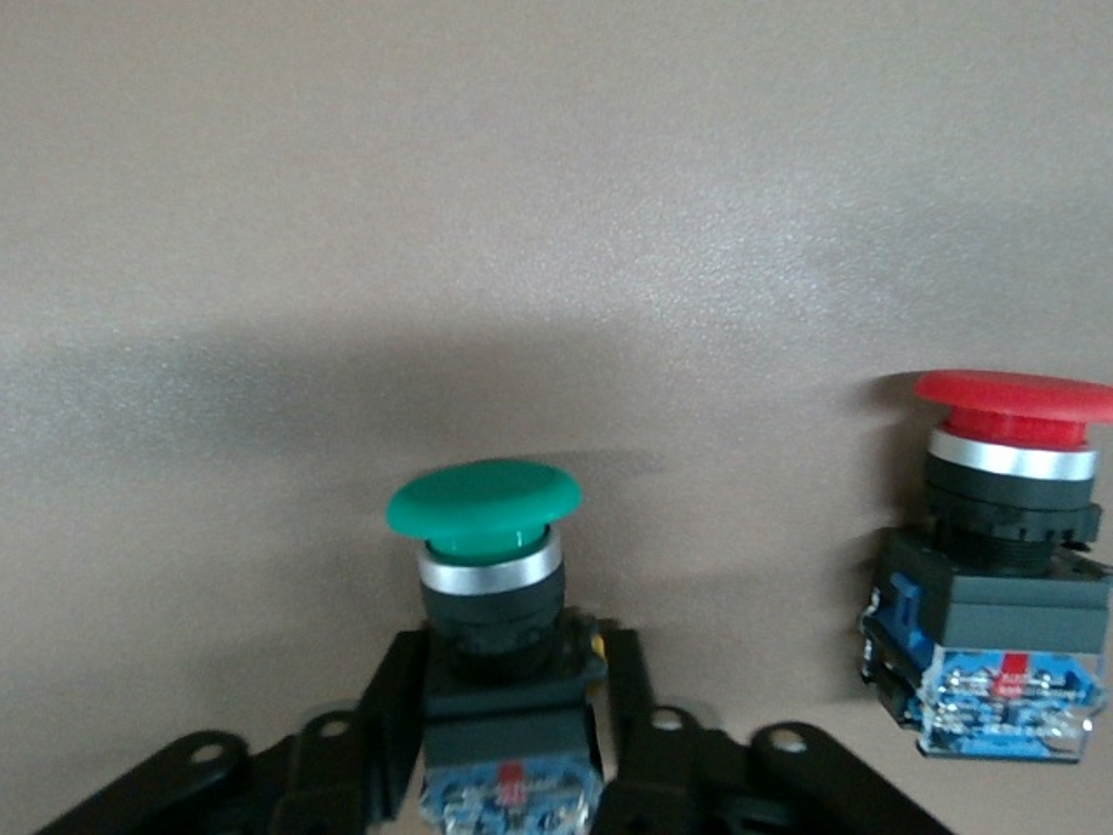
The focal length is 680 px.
Counting sideways only, which of the green button at (x=484, y=512) or the red-capped button at (x=999, y=407) sits farther from the left side of the frame? Answer: the red-capped button
In the camera image, which one lacks the other on its left side: the red-capped button at (x=999, y=407) or the green button at (x=484, y=512)? Answer: the green button
